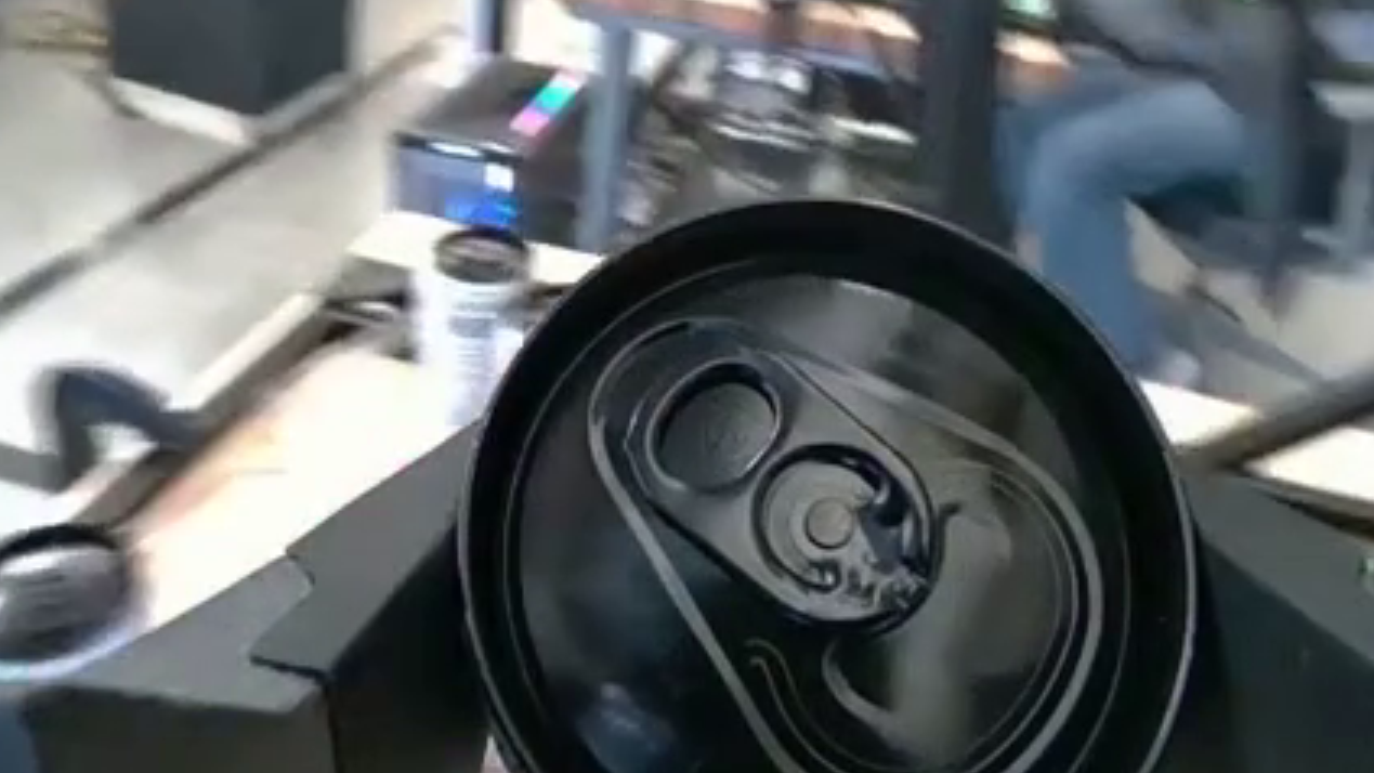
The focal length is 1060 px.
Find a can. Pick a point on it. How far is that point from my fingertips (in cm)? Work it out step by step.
Where the fingertips would meet: pixel (809, 475), depth ≈ 11.0 cm
Can: pixel (479, 277), depth ≈ 48.8 cm
Ahead = object depth - fingertip depth = 48.8 - 11.0 = 37.8 cm
Right of the fingertips ≈ -11.8 cm
Down from the fingertips ≈ -2.5 cm
Straight-line distance = sqrt(ahead^2 + right^2 + down^2) = sqrt(37.8^2 + (-11.8)^2 + (-2.5)^2) = 39.7 cm
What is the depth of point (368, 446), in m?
0.609
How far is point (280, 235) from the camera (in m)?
2.496
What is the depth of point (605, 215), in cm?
179.3
